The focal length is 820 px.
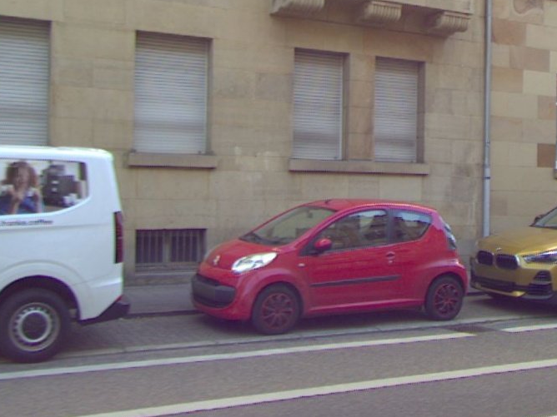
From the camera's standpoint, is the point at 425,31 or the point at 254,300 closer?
the point at 254,300

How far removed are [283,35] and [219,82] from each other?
1362 millimetres

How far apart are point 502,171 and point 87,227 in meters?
9.47

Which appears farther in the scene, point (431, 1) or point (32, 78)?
point (431, 1)

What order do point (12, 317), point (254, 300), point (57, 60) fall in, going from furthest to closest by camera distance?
point (57, 60)
point (254, 300)
point (12, 317)

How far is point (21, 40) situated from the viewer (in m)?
11.8

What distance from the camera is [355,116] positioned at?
1390cm

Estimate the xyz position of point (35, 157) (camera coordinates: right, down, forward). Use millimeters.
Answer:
(-2254, -462, 7927)

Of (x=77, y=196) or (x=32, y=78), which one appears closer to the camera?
(x=77, y=196)

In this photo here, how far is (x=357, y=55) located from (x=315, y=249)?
5.32 metres

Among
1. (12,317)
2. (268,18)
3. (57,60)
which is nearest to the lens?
(12,317)

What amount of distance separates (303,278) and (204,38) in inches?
194

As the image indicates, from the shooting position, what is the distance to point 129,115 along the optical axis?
12.5 m

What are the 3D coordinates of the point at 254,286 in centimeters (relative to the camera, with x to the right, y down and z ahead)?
(-24, 83, 912)

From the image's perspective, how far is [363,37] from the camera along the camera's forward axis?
13.9 meters

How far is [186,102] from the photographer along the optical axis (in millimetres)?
12892

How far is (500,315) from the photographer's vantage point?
1014 cm

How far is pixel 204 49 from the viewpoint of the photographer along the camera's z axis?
12.8 meters

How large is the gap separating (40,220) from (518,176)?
1020cm

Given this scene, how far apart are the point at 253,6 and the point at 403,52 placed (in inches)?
117

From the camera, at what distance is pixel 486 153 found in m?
15.1

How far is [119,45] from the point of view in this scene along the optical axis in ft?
39.8

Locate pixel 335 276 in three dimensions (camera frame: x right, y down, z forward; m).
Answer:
(0.68, 0.76, 9.60)
